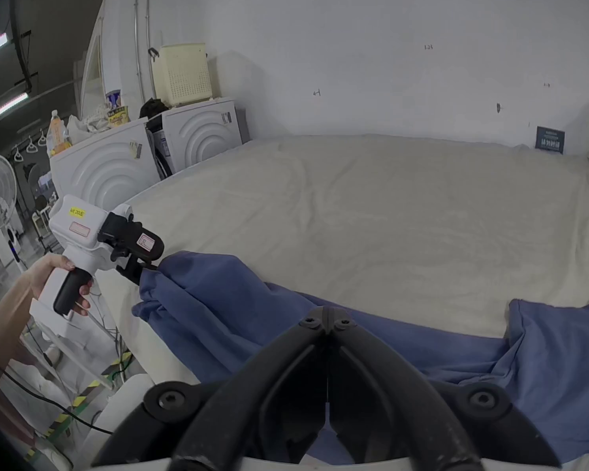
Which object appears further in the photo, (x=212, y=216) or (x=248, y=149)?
(x=248, y=149)

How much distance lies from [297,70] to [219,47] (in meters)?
0.817

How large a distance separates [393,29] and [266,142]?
36.10 inches

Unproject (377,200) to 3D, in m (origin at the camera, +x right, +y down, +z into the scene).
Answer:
(0.163, -0.067, 0.419)

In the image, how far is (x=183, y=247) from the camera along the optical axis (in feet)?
1.370

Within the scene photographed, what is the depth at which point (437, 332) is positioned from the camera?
0.165 m

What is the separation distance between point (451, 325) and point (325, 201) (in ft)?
1.095

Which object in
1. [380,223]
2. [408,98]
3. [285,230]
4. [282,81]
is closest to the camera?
[380,223]

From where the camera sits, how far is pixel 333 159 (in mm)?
688

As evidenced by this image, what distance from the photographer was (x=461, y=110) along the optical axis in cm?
73.2

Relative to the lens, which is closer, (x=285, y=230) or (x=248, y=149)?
(x=285, y=230)

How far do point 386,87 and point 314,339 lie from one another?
1202 mm

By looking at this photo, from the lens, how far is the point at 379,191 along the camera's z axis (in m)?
0.453

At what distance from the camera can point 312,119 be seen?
1.231 m

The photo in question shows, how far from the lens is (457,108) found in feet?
2.424

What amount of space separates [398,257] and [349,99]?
108.2cm

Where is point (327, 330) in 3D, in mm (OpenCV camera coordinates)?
(13, 40, 90)

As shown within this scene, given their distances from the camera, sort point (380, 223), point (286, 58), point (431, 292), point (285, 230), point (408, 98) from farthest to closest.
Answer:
point (286, 58) > point (408, 98) > point (285, 230) > point (380, 223) > point (431, 292)

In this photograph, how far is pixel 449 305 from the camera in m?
0.204

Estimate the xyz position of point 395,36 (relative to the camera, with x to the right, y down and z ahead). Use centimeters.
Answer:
(45.5, -95.1, 70.3)

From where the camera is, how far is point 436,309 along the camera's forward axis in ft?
0.676

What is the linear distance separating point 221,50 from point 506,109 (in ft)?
6.389

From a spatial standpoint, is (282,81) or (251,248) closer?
(251,248)
